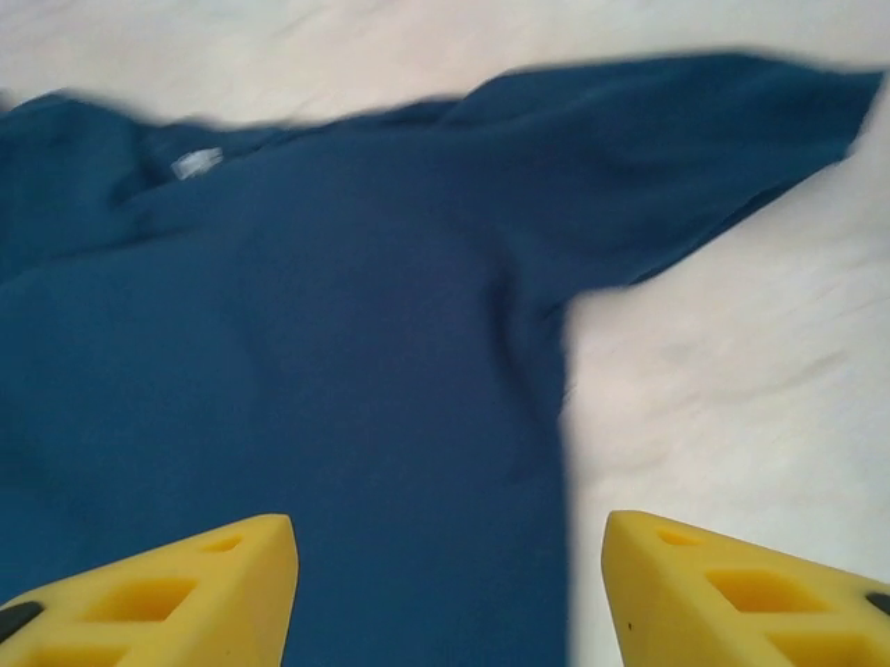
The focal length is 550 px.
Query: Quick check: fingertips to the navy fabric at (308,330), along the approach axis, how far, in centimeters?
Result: 20.9 centimeters along the approach axis.
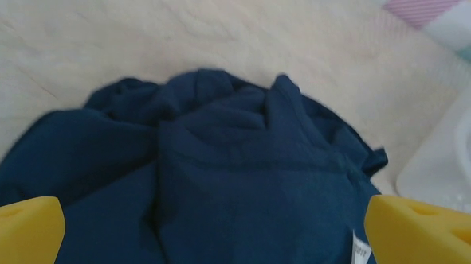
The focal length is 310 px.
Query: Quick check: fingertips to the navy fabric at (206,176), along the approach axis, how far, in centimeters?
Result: 9.6 centimeters along the approach axis.
